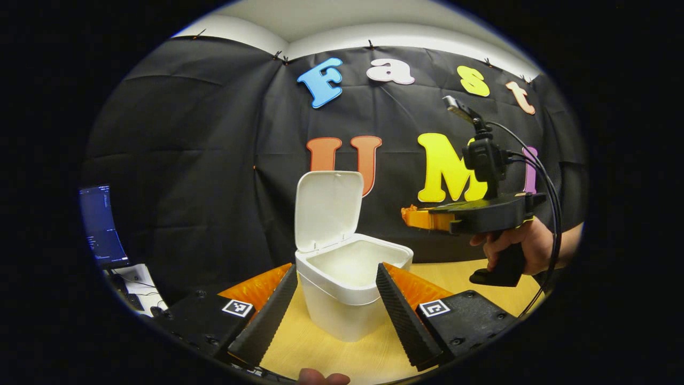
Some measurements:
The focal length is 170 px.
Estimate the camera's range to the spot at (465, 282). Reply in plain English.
I'd say 474 mm.
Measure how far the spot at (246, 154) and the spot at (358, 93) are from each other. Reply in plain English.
Around 596 mm, point to point.
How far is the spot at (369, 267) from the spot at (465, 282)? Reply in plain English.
466 mm or so.
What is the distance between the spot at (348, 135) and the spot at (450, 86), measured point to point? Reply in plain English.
That's roughly 600 mm.
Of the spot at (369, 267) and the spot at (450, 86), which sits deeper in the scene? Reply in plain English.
The spot at (450, 86) is the farther one.
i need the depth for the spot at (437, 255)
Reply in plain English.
About 637 mm.
